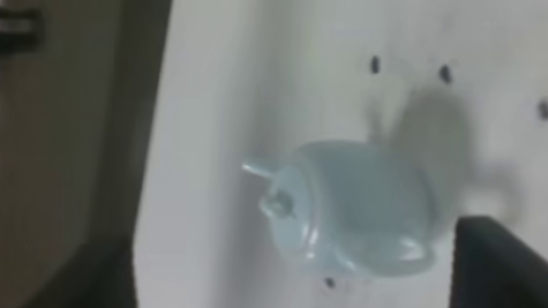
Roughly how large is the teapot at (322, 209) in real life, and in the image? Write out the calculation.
Physical size ≈ 9.3 cm
Opposite edges: (261, 209), (435, 209)
Size in pixels = 435 - 261 = 174 px
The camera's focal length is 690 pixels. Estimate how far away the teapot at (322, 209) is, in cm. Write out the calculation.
Depth = focal length × physical size / size in pixels = 690 × 9.3 / 174 = 36.9 cm
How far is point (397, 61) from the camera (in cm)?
41.7
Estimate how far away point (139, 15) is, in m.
1.49
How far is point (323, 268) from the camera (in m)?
0.34
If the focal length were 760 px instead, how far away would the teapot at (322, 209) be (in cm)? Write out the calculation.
Depth = focal length × physical size / size in pixels = 760 × 9.3 / 174 = 40.6 cm
